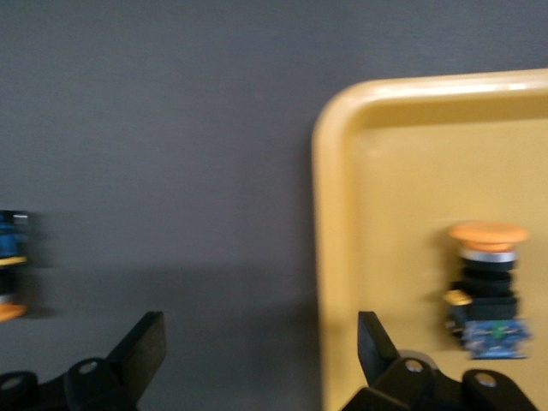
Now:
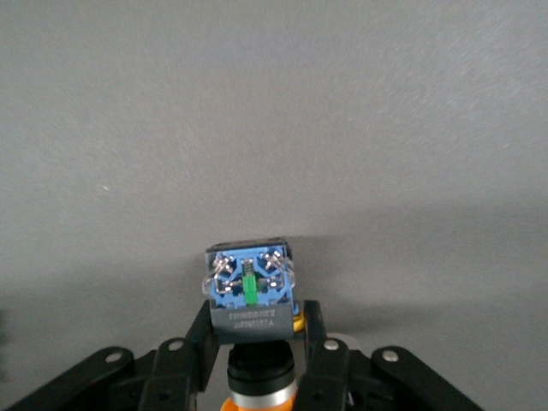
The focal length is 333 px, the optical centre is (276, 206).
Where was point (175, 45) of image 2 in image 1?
out of view
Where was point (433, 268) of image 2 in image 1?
[99, 243]
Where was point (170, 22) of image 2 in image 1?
out of view
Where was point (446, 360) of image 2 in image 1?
[105, 311]
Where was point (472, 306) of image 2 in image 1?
[124, 274]
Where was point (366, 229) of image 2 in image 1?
[57, 209]
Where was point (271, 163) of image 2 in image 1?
out of view
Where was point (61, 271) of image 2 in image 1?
out of view
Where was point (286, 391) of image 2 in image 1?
out of view
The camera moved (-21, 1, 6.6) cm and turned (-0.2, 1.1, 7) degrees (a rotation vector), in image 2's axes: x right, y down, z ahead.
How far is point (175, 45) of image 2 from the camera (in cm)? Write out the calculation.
Match in image 1: out of view, so can't triangulate
Depth by eye ~ 17.0 cm
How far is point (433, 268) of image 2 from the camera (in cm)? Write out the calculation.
Match in image 1: (99, 243)
Lens distortion: small
With the camera's turn undone = (99, 243) rotated by (0.2, -1.1, -7) degrees = (97, 264)
Parallax in x = 97 - 433 = -336 px
Pixels from centre = 97 - 276 = -179 px
Depth = (focal length * move right - pixels from centre * move ahead) / parallax = (333 * (-21) - (-179) * 6.6) / (-336) = (-6993 - (-1181.4)) / (-336) = -5811.6 / (-336) = 17.3 cm
